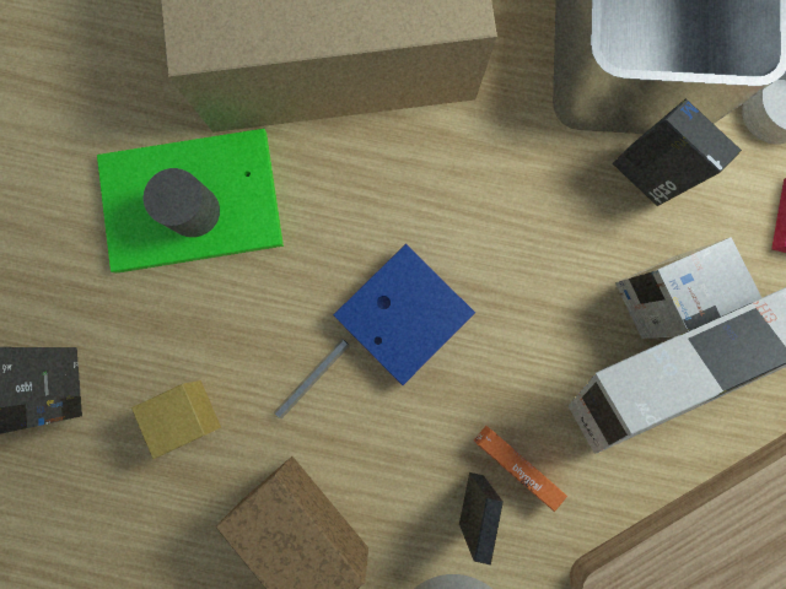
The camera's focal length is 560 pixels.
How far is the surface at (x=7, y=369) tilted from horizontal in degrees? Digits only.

90

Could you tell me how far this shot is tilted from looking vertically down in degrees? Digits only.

6

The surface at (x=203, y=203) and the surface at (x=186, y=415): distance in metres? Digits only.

0.129

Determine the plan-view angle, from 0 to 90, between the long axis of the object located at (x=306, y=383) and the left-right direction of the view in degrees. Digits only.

47

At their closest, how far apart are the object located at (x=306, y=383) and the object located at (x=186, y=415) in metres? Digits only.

0.036

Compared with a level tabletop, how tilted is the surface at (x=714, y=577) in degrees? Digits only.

0

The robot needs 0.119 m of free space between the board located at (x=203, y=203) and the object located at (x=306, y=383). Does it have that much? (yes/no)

no

